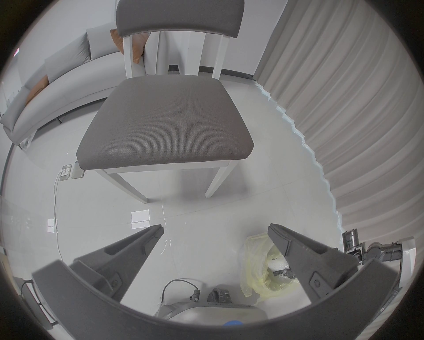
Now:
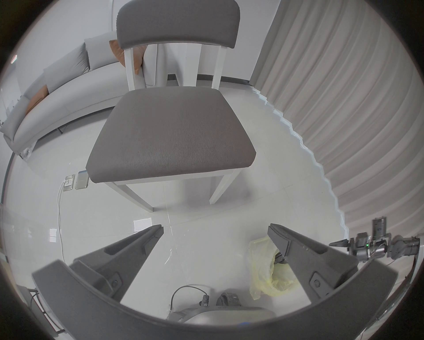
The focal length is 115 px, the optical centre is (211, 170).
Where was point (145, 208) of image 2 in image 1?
[139, 199]
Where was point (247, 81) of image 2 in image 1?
[250, 76]
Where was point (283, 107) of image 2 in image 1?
[286, 104]
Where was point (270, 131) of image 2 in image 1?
[272, 127]
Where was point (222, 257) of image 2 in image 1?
[216, 252]
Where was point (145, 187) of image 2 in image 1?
[141, 178]
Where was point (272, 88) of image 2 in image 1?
[276, 84]
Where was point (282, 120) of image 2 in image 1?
[284, 116]
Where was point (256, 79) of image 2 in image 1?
[260, 73]
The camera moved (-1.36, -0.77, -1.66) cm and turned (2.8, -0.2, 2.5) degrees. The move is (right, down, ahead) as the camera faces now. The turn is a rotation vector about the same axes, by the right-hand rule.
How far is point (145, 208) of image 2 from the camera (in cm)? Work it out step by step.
In image 1: (139, 199)
Lens distortion: too large to triangulate
Depth by eye: about 46.1 cm
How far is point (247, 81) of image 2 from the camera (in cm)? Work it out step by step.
In image 1: (250, 76)
Lens distortion: too large to triangulate
Depth by eye: about 160.2 cm
